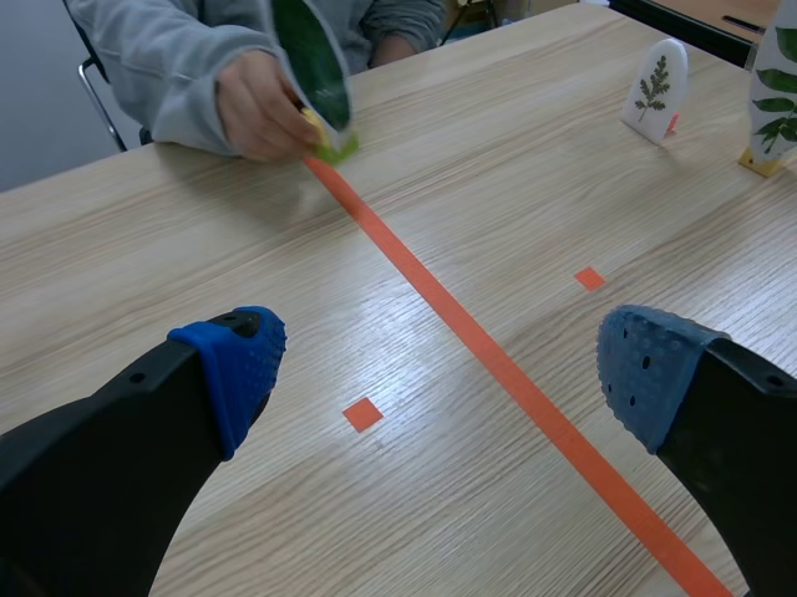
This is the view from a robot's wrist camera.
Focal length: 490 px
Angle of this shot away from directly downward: 38 degrees
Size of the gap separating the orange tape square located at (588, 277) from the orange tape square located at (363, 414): 0.199 m
